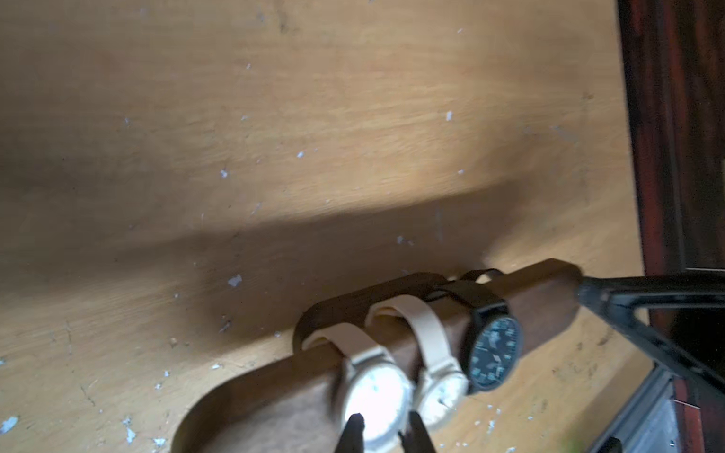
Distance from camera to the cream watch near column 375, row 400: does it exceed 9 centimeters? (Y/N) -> Y
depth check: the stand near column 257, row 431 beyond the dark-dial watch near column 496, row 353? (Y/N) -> N
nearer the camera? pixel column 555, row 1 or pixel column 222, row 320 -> That would be pixel column 222, row 320.
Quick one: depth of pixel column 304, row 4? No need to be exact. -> Approximately 22 centimeters.
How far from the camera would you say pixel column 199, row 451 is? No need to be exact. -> That's 10 centimeters.
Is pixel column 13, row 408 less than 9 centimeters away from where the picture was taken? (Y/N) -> N
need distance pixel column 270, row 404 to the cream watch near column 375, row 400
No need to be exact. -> They're about 4 centimeters apart.
